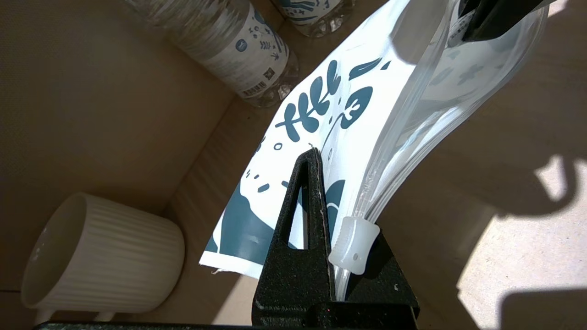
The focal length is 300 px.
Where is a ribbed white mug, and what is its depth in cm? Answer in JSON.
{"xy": [104, 265], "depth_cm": 22.8}
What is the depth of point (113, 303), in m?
0.246
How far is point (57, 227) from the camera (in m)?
0.267
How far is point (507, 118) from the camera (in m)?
0.178
